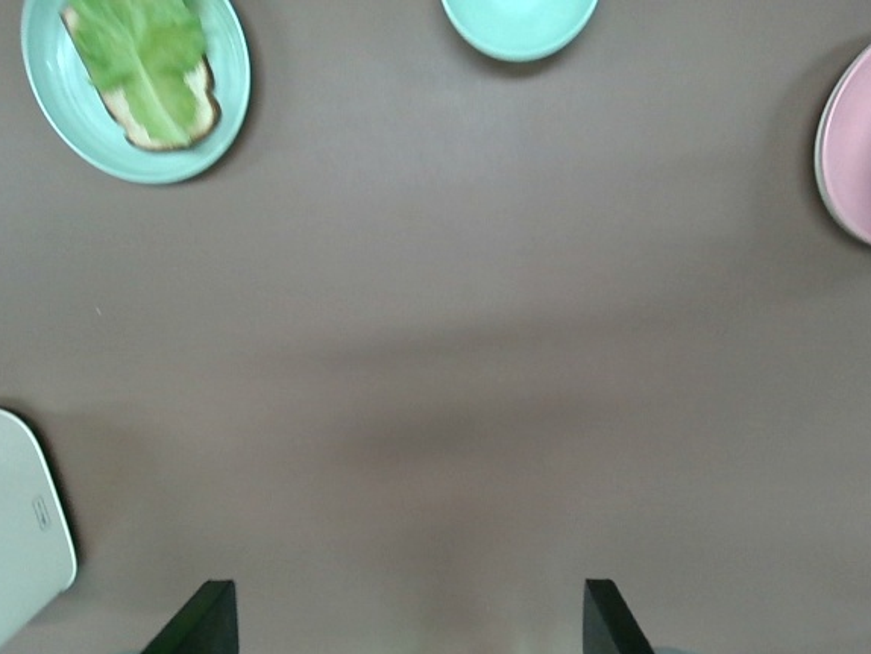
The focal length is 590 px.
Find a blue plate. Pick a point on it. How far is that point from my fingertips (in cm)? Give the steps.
Where the fingertips would meet: at (412, 593), depth ≈ 16.4 cm
Blue plate: at (507, 29), depth ≈ 50.3 cm
Forward = object depth - fingertip depth = 50.3 - 16.4 = 33.9 cm
Right of the fingertips ≈ 6.0 cm
Down from the fingertips ≈ -35.6 cm
Straight-line distance = √(forward² + right² + down²) = √(33.9² + 6.0² + (-35.6)²) = 49.5 cm
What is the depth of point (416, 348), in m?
0.602
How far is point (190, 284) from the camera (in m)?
0.590
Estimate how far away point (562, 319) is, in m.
0.591
